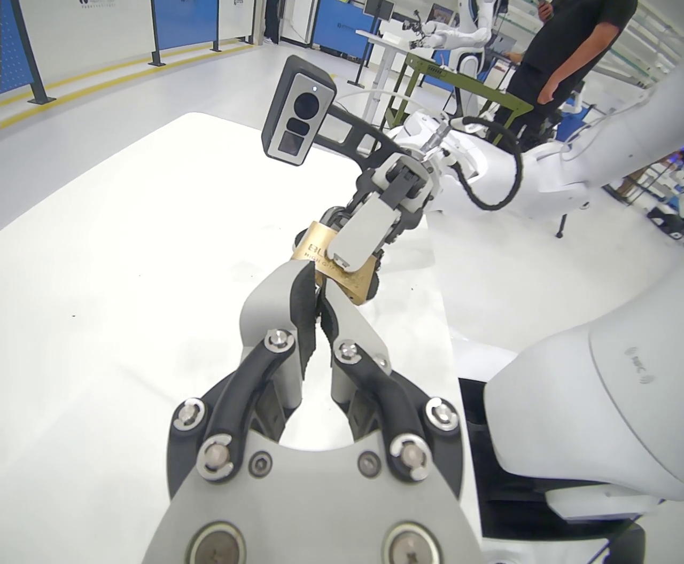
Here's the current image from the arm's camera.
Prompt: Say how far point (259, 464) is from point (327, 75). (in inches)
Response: 8.9

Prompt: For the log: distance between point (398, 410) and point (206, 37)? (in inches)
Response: 183.2

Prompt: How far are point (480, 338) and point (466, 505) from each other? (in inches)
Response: 51.7

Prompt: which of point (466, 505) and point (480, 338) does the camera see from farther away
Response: point (480, 338)

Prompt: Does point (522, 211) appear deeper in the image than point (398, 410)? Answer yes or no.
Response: Yes.

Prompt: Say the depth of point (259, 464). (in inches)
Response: 2.4

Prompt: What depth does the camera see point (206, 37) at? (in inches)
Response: 120.2

